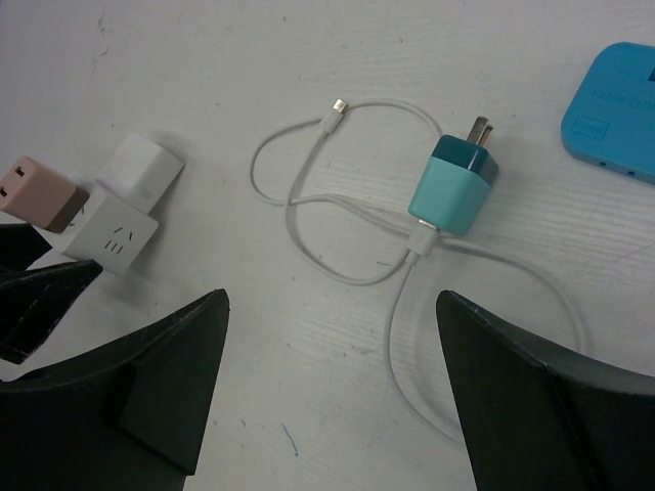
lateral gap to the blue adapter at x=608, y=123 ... Right 129 millimeters
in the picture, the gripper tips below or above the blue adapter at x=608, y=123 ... Below
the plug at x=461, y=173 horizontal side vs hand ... Right
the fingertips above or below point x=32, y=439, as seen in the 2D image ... Above
